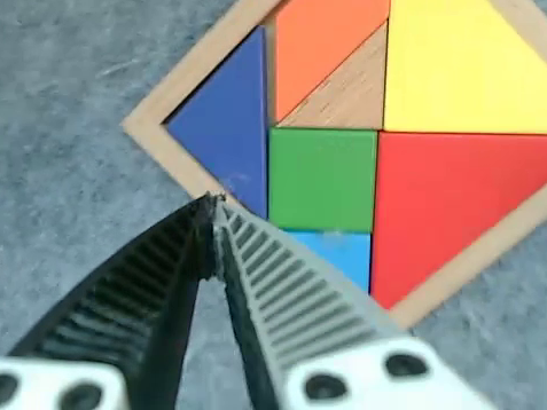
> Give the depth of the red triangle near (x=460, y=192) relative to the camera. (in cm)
The depth of the red triangle near (x=460, y=192) is 16.9 centimetres.
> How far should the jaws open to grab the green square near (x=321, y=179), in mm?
Edge to edge, the green square near (x=321, y=179) spans 35 millimetres.
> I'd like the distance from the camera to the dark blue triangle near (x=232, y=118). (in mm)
In this image, the depth of the dark blue triangle near (x=232, y=118) is roughly 175 millimetres.
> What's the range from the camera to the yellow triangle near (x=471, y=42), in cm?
The yellow triangle near (x=471, y=42) appears at a camera distance of 15.9 centimetres.
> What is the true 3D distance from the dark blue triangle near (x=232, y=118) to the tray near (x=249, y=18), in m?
The distance of the dark blue triangle near (x=232, y=118) from the tray near (x=249, y=18) is about 0.033 metres.
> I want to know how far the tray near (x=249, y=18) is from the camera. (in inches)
The tray near (x=249, y=18) sits 6.6 inches from the camera.
